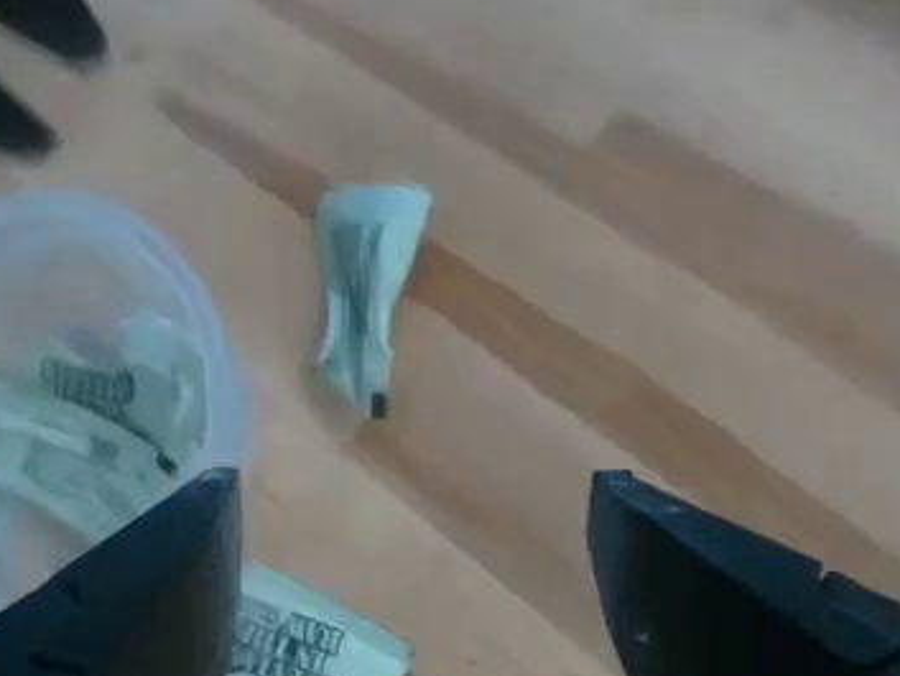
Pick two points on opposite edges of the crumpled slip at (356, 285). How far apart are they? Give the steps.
Real size ≈ 5.7 cm
Opposite edges: (334, 388), (379, 184)
Apparent size = √((379 - 334)² + (388 - 184)²) = 209 px
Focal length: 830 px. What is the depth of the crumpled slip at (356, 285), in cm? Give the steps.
Depth = focal length · real size / apparent size = 830 · 5.7 / 209 = 22.6 cm
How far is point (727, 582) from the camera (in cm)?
7.4
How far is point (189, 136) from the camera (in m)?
0.248
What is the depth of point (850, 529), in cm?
18.5
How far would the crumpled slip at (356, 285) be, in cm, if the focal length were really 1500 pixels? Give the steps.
Depth = focal length · real size / apparent size = 1500 · 5.7 / 209 = 40.9 cm
